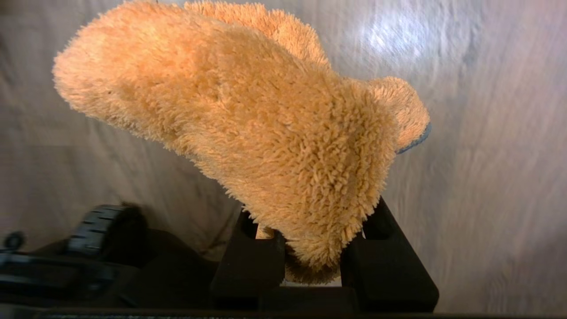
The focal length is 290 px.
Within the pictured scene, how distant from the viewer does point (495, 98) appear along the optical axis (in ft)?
1.391

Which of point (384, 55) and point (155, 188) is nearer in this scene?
point (384, 55)

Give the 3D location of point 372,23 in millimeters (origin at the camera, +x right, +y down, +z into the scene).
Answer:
(122, -191, 395)

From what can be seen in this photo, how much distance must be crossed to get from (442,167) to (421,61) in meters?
0.179

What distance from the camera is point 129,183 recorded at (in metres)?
0.536

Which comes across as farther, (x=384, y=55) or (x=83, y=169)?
(x=83, y=169)

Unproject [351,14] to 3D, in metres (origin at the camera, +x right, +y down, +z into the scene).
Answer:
(0.092, -0.203, 0.394)

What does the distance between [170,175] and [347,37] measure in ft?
1.247

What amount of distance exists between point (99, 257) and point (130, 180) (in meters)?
0.149

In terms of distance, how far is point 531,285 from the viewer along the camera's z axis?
56.1cm

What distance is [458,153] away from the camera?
0.461 meters

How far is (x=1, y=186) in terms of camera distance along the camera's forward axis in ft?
1.804

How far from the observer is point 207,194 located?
53.2 centimetres

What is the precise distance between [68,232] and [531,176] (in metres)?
0.894

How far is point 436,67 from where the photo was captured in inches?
16.16

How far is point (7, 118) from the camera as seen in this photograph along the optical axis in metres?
0.498

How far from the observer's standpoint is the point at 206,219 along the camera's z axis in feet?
1.817

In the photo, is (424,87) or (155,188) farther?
(155,188)

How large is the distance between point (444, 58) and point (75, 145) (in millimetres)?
636

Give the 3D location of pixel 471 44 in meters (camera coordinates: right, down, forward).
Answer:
(0.263, -0.163, 0.397)

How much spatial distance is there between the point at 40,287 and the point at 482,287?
0.750 metres
